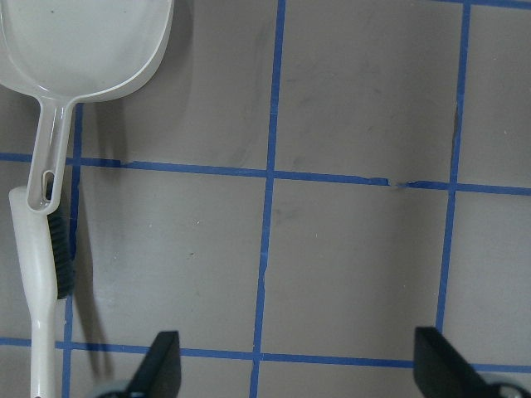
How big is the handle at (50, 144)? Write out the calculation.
Real span ≈ 12.3 cm
Opposite edges: (40, 213), (57, 100)
Span in pixels = √((57 - 40)² + (213 - 100)²) = 114 px
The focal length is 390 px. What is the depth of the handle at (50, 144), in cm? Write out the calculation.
Distance = focal length × real span / span in pixels = 390 × 12.3 / 114 = 42.1 cm
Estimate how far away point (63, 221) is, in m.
0.48
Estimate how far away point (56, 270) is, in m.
0.45
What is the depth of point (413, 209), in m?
0.50
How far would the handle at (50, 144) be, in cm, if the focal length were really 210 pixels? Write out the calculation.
Distance = focal length × real span / span in pixels = 210 × 12.3 / 114 = 22.7 cm
